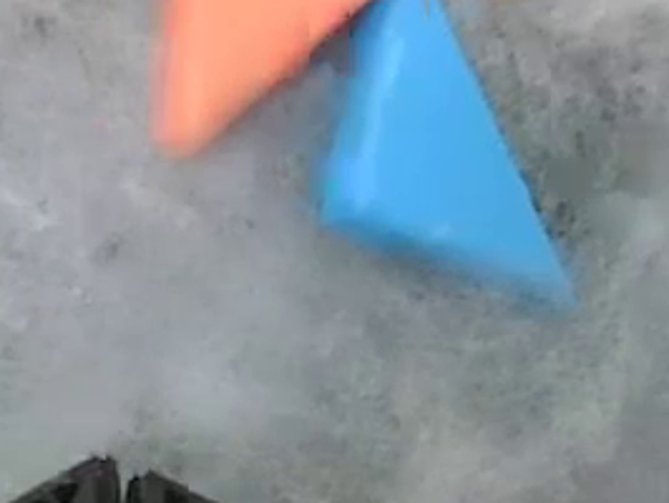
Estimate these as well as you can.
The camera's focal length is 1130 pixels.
Please tell me the depth of point (187, 164) as seen from the camera.
Roughly 5.2 in
How far away from the viewer does point (421, 428) sit?
Roughly 5.6 in
What's the range from the camera to the light blue triangle @ (416, 157)?
Roughly 5.3 in
Please report the distance between the lens and point (602, 355).
Roughly 5.9 in
Need depth of point (509, 247) from the camera.
Roughly 5.4 in
I want to know how far point (250, 378) is from the camera.
Roughly 5.3 in
what is distance of point (403, 222) to the camera
Roughly 5.2 in
